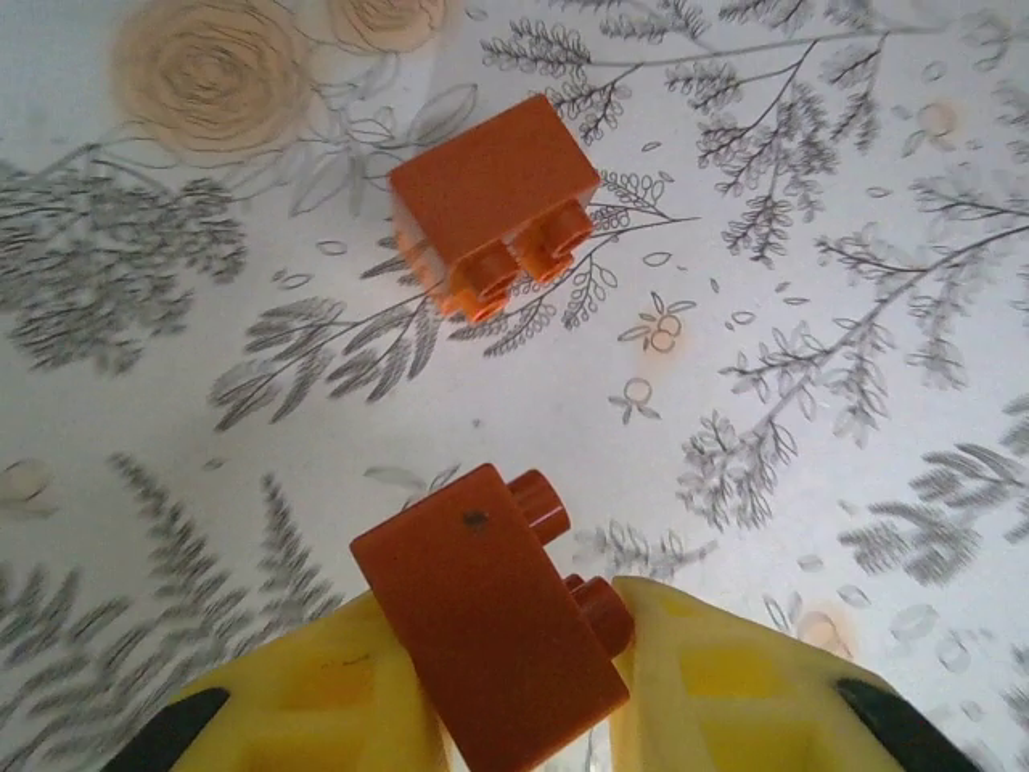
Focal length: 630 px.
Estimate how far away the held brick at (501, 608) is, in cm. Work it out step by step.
Real size: about 3.2 cm
Edges: (435, 493), (575, 736)
Apparent size = sqrt((575 - 435)^2 + (736 - 493)^2) = 280 px
Distance from the camera = focal length * real size / apparent size = 630 * 3.2 / 280 = 7.2 cm
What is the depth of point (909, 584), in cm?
13.7
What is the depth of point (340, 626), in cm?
7.8
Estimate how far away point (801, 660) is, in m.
0.067
